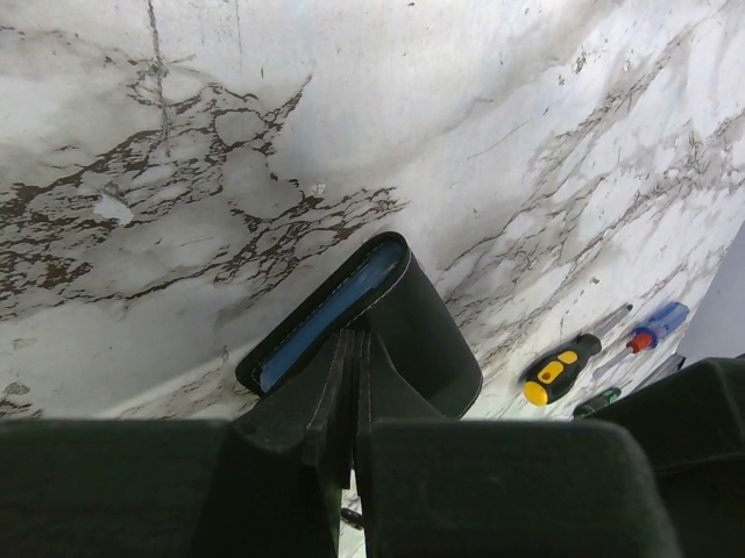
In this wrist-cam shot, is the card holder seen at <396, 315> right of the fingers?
yes
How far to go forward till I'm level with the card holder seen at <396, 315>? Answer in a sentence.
I'd say 1.1 cm.
